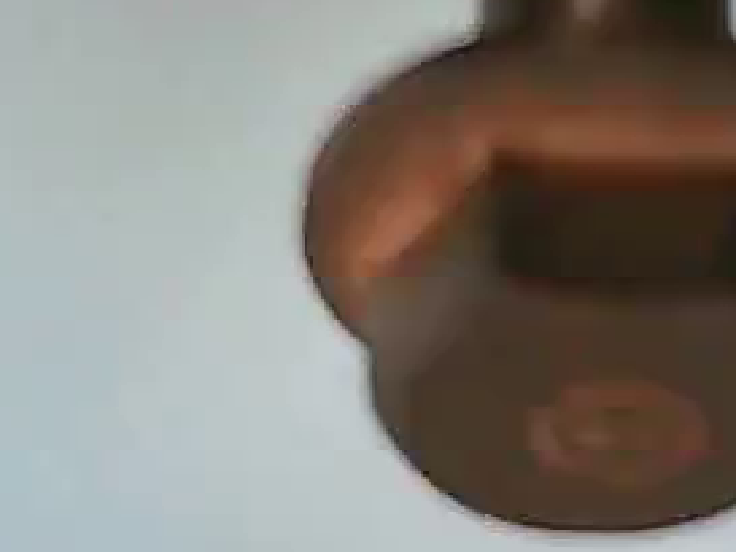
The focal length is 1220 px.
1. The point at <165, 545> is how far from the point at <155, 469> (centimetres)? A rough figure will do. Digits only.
2
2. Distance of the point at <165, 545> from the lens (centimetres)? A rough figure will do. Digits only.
25
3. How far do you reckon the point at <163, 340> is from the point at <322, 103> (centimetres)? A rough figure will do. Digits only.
6
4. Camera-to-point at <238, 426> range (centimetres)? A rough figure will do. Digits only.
24
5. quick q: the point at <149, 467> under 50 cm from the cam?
Yes.
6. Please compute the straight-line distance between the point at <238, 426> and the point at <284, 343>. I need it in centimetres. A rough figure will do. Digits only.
2
